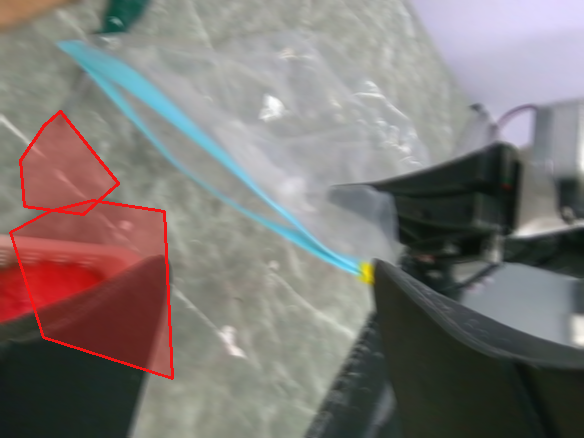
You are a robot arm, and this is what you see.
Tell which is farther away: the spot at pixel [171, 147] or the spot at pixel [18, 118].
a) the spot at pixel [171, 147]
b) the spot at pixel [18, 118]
a
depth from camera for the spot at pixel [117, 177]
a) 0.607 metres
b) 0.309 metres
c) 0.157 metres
b
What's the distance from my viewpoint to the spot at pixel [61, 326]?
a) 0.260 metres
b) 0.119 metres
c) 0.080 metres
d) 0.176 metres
c
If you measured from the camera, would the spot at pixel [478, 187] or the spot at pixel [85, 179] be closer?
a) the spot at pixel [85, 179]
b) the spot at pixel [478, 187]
b
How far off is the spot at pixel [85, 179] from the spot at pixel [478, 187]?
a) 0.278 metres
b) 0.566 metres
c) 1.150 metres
a
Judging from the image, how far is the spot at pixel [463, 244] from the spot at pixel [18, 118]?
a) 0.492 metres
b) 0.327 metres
b
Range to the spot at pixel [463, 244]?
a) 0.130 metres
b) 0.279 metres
b
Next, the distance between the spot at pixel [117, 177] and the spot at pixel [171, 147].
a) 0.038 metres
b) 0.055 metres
b
